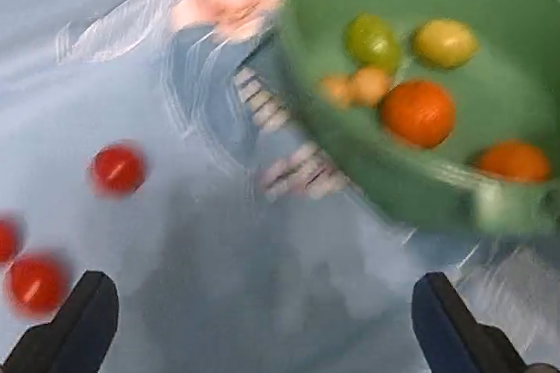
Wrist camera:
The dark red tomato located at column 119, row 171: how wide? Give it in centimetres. 2.9 centimeters
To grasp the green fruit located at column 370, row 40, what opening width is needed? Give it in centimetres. 3.9 centimeters
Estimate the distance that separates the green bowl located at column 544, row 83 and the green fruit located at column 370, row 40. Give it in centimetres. 13.0 centimeters
